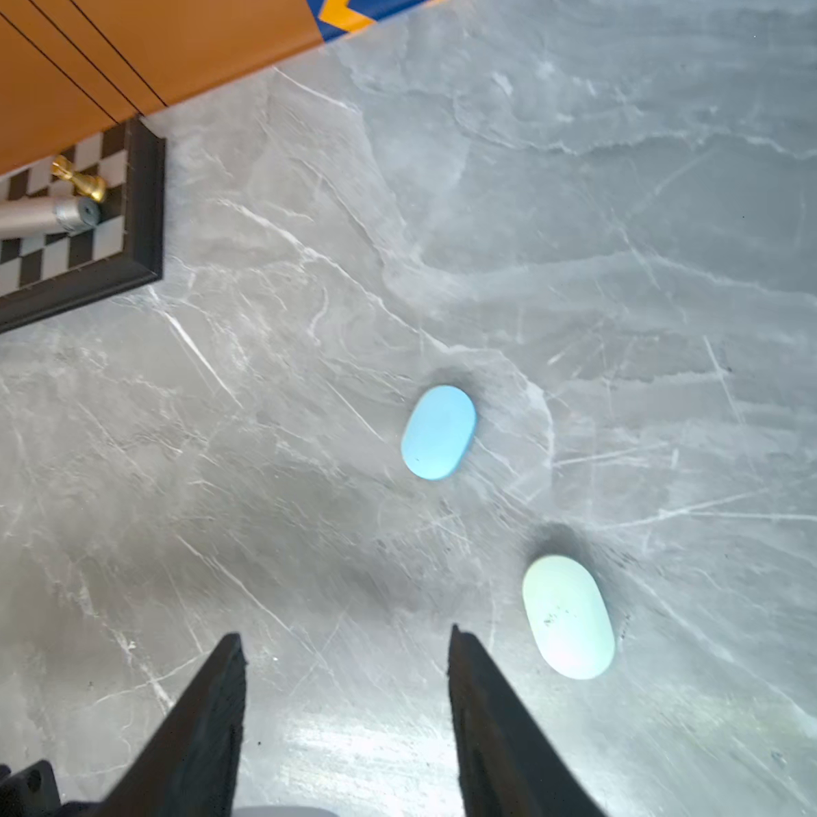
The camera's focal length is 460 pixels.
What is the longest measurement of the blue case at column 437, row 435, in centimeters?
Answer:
5.9 cm
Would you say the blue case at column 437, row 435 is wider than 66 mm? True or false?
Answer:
false
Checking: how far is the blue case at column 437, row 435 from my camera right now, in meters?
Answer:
0.298 m
